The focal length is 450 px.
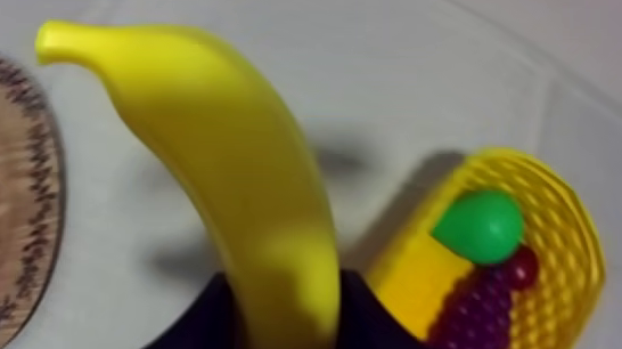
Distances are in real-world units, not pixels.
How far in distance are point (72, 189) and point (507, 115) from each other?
1.350 ft

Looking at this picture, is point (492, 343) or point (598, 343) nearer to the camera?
point (492, 343)

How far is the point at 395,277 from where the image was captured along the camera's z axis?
14.39 inches

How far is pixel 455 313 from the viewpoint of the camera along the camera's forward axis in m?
0.34

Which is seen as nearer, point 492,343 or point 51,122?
point 492,343

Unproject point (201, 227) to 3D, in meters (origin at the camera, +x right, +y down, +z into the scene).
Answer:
(-0.088, 0.042, 0.346)

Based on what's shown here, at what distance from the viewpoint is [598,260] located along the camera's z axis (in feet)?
0.99

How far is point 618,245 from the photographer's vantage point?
0.42 metres

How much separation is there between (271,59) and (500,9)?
9.68 inches

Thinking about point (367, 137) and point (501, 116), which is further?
point (501, 116)

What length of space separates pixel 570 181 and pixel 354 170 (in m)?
0.24

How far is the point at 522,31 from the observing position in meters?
0.42

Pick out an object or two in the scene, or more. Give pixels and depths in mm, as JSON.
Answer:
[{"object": "banana", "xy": [236, 188], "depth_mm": 98}]

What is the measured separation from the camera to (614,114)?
44.6 centimetres

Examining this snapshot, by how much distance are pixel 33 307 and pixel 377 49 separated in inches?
15.12

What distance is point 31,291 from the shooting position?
0.30 metres

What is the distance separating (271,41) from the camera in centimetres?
38.2

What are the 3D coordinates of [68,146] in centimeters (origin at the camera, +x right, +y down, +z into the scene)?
(-20.6, -2.5, 33.7)
